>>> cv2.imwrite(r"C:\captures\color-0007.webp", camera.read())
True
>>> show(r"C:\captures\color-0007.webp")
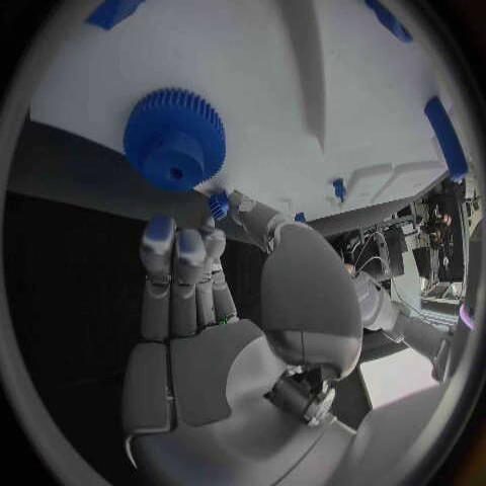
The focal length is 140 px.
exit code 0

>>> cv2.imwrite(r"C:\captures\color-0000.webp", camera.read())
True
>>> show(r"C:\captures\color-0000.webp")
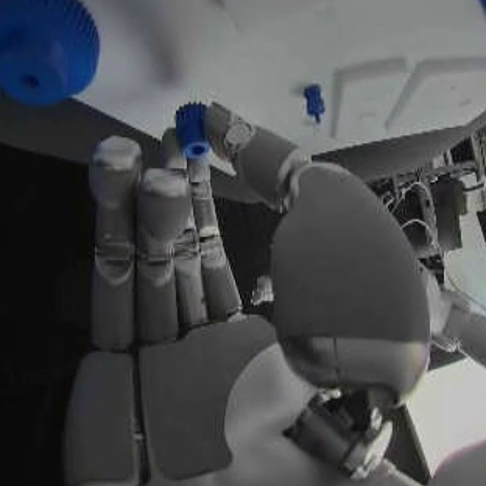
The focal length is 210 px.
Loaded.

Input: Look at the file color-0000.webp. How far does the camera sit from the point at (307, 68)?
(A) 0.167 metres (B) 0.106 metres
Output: B
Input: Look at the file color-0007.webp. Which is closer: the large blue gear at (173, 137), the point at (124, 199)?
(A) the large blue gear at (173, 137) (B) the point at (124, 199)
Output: A
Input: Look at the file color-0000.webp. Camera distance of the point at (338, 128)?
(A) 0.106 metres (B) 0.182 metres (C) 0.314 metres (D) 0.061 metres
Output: B
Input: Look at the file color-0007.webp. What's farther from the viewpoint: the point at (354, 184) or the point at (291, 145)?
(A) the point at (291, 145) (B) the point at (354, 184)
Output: B
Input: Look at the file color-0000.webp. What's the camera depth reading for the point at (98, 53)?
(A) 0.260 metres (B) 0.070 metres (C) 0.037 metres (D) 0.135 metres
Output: B
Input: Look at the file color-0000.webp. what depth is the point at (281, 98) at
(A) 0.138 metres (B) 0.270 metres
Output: A
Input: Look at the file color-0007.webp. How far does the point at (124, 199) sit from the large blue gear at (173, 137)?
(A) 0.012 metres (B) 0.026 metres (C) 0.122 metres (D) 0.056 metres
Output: C
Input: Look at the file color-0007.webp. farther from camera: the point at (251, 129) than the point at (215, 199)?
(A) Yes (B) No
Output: B
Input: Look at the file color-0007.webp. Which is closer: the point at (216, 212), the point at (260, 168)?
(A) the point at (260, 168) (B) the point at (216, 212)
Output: A
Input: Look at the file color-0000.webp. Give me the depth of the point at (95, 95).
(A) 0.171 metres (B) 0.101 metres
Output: B
